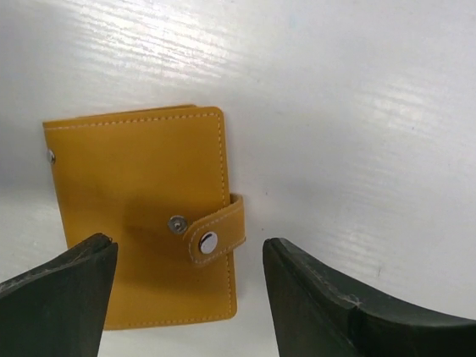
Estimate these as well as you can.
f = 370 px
Operator: On which side should I place a label so it sits over the card holder located at (135, 193), right or left?
Robot: Left
Operator: With the camera held level facing south, which way from centre lies the card holder located at (135, 193), east or west?
Robot: East
